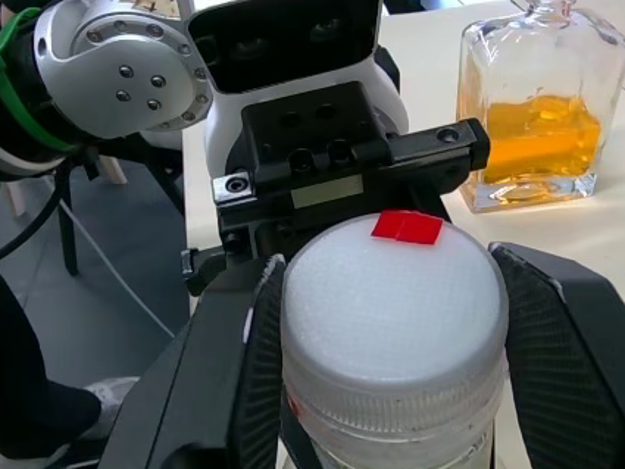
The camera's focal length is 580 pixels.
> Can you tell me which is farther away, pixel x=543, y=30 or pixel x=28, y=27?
pixel x=543, y=30
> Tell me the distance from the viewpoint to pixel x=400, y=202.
~152 mm
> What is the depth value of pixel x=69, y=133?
~249 mm
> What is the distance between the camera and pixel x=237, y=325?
~74 mm
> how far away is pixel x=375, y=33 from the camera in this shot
~132 mm
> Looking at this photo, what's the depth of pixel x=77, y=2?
~234 mm
